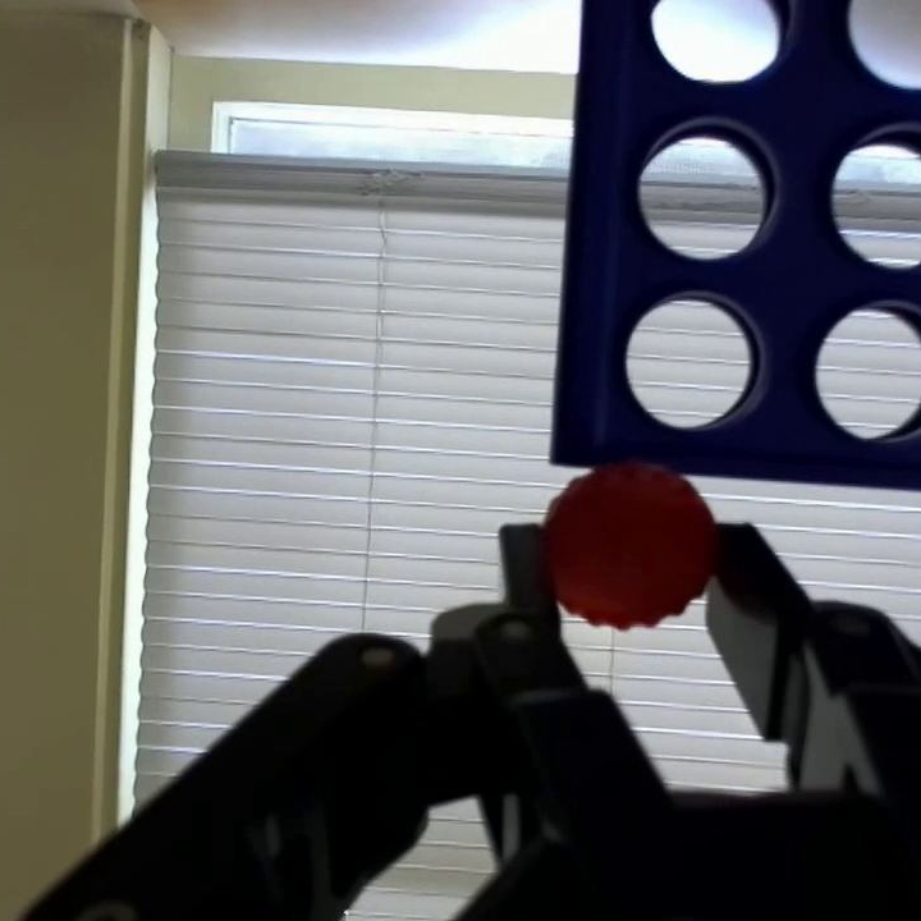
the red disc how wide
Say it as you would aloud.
Three centimetres.
